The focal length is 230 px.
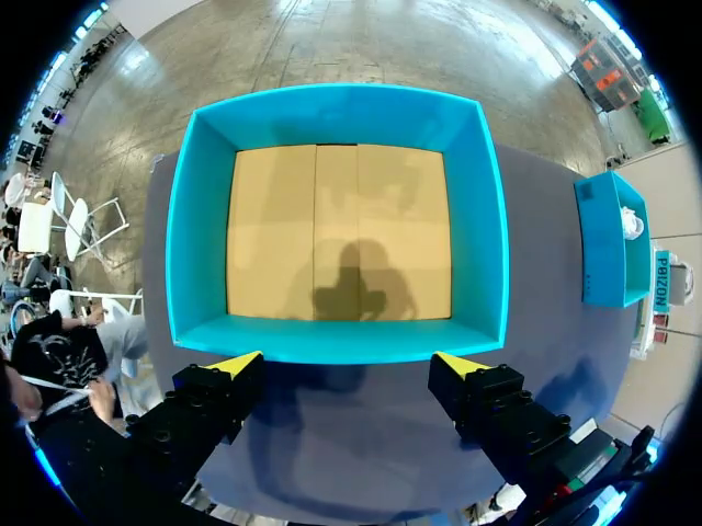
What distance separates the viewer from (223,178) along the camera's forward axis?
308mm

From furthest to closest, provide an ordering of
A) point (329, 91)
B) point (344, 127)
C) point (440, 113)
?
point (344, 127) → point (440, 113) → point (329, 91)

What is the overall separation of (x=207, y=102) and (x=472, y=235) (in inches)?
66.35

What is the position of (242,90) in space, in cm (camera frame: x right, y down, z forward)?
(-66.1, -111.1, 101.3)

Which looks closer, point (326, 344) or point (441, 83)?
point (326, 344)

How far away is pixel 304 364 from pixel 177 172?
1.079 ft

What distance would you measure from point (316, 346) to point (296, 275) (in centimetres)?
13.7

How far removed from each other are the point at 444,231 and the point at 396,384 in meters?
0.258

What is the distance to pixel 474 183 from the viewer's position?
9.96 inches

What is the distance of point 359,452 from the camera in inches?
13.49

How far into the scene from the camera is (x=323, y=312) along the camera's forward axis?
1.108 ft

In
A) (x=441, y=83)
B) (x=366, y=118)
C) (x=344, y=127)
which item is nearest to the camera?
(x=366, y=118)

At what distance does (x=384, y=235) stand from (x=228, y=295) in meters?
0.263

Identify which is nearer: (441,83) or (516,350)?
(516,350)

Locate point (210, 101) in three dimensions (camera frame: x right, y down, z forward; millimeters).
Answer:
(-910, -1096, 1015)

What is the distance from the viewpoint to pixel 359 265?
0.338 meters

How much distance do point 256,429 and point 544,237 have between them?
0.687m

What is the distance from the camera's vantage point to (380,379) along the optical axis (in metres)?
0.343

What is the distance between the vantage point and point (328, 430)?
1.124ft

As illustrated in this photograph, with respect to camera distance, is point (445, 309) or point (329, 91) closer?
point (329, 91)

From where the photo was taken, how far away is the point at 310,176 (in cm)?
33.7

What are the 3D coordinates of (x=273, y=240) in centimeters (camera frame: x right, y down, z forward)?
(-11.4, -4.2, 33.7)

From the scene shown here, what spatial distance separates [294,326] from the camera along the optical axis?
305 millimetres
